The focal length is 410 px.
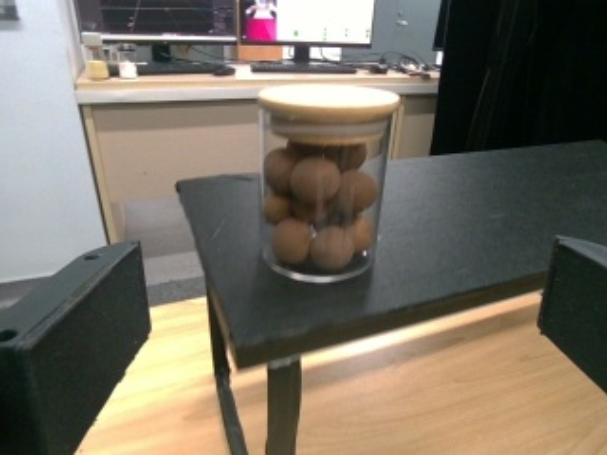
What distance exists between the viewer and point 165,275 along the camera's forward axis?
1602 millimetres

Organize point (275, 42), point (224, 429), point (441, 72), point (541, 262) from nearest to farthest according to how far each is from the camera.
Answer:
point (541, 262) < point (224, 429) < point (441, 72) < point (275, 42)

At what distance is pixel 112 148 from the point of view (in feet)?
4.59

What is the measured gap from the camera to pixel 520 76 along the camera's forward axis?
145.9 cm

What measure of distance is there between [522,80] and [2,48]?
1669 millimetres

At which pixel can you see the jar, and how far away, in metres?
[329,186], 0.196 metres

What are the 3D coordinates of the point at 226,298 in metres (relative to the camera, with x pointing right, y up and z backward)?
(-0.037, -0.034, -0.199)

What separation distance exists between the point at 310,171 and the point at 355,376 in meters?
0.29

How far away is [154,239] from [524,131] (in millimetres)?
1575

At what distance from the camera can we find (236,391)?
1.298 feet

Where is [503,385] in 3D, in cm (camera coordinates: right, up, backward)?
(20.1, -15.9, -41.2)

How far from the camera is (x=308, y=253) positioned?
0.683ft

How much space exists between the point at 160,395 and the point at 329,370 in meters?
0.17

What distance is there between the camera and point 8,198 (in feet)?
4.37

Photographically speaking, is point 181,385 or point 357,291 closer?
point 357,291

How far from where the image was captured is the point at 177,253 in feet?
5.76

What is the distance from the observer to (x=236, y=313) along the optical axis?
18.8 cm

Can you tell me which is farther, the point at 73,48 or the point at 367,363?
the point at 73,48
